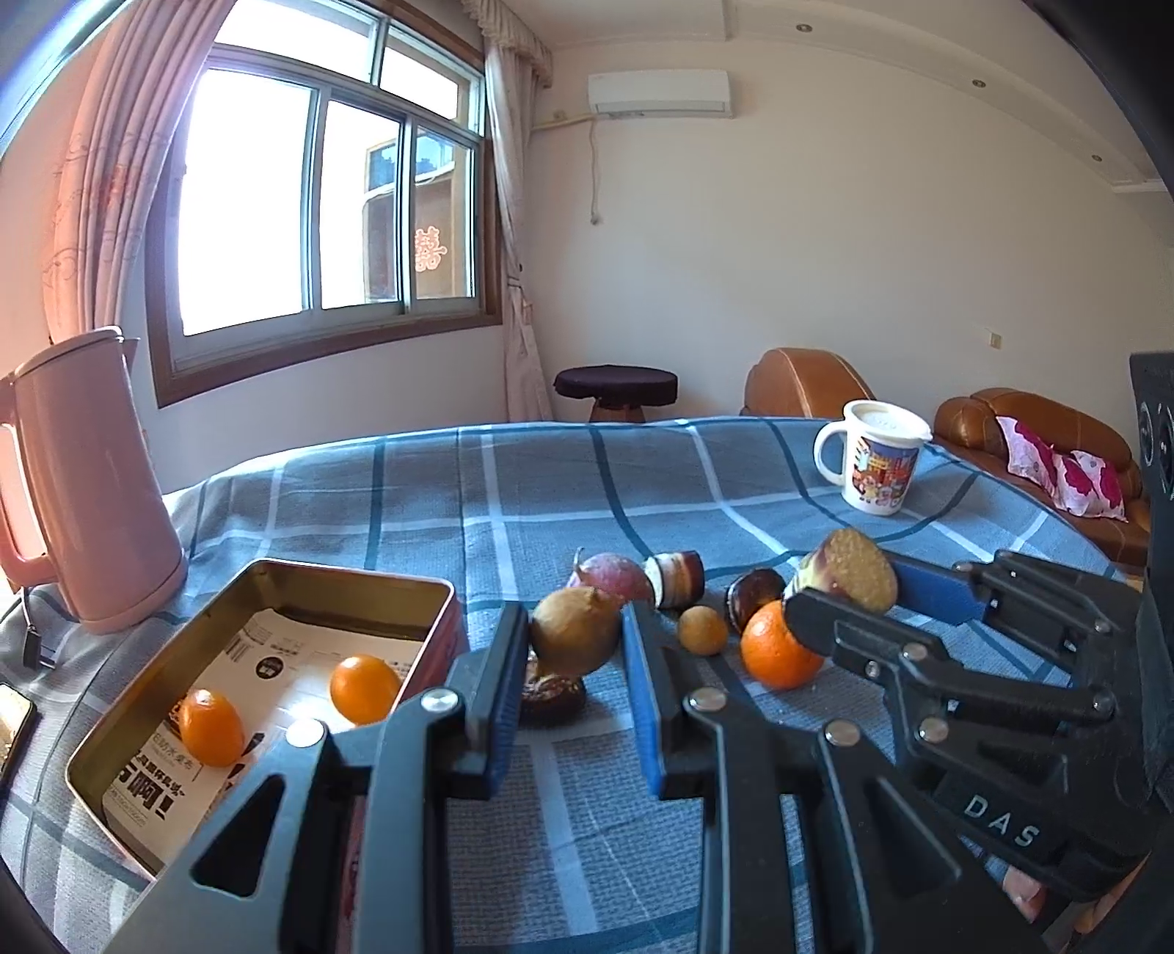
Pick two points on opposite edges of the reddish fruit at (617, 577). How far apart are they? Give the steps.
True size ≈ 4.4 cm
Edges: (574, 564), (652, 588)
Size in pixels = √((652 - 574)² + (588 - 564)²) = 82 px
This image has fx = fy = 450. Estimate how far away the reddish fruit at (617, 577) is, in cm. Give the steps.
Distance = focal length × true size / size in pixels = 450 × 4.4 / 82 = 24.1 cm
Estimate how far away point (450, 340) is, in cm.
188.5
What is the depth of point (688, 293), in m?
2.23
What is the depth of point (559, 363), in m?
2.56
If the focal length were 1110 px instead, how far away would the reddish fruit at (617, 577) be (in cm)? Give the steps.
Distance = focal length × true size / size in pixels = 1110 × 4.4 / 82 = 59.6 cm
